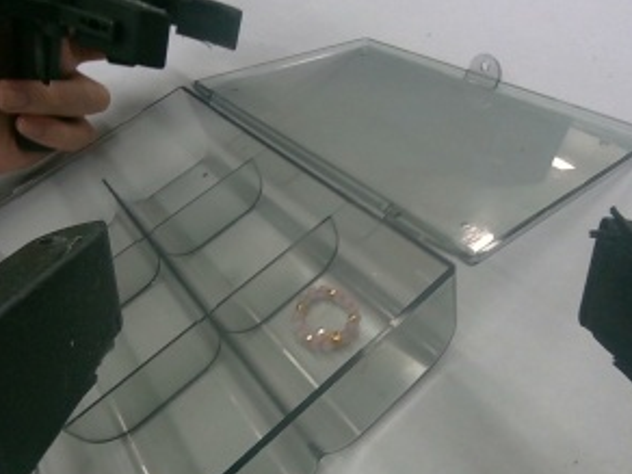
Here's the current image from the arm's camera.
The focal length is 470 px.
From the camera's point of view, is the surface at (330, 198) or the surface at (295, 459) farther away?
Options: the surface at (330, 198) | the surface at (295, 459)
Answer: the surface at (330, 198)
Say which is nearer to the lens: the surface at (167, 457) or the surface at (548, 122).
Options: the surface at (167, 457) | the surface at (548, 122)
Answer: the surface at (167, 457)
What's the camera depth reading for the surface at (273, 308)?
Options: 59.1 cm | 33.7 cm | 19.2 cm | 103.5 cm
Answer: 19.2 cm
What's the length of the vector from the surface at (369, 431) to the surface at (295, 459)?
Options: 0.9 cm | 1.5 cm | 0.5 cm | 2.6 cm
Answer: 2.6 cm
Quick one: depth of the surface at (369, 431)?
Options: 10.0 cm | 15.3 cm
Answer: 15.3 cm
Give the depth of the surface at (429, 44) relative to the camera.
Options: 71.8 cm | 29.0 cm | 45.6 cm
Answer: 29.0 cm
